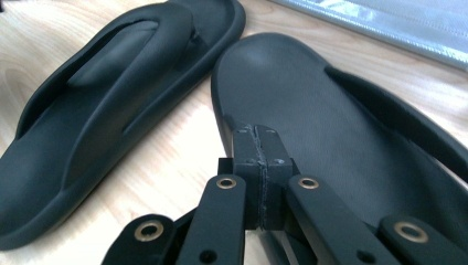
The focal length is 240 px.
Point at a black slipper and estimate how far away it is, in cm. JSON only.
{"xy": [116, 87], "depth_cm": 16.0}
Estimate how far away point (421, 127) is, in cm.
12.0
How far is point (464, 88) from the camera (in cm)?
16.5
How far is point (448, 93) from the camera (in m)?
0.17
